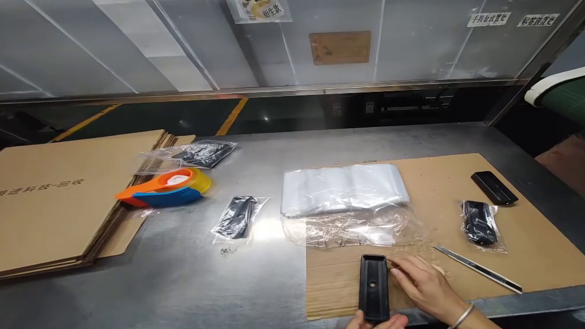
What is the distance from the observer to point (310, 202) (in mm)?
441

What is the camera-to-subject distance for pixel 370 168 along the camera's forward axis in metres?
0.471

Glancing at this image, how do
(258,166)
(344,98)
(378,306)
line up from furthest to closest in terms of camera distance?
(344,98), (258,166), (378,306)

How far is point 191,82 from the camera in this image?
62.4 cm

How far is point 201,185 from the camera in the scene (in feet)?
1.924

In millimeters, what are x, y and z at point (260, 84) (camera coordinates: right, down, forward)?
(-74, -289, 610)

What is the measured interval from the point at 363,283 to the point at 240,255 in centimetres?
25.9

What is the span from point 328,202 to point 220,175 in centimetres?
36.5

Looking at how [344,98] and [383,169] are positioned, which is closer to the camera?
[383,169]

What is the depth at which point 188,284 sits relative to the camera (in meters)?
0.395

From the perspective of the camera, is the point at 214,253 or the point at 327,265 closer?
the point at 327,265

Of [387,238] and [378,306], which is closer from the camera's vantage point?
[378,306]

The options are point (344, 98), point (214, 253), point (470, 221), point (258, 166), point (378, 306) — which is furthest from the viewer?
point (344, 98)

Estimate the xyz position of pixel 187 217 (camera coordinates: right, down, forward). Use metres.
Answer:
(-0.245, 0.177, 0.539)

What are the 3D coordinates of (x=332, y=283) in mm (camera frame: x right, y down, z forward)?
(69, 288, 309)

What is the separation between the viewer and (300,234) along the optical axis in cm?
40.3

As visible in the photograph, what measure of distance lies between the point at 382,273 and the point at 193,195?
0.505 meters

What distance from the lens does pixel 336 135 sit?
26.68 inches

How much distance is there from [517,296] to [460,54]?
2.389ft

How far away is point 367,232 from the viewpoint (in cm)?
35.7

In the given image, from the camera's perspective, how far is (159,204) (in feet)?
1.947

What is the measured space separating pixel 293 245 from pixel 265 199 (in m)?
0.167

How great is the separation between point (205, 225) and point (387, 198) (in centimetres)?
43.7
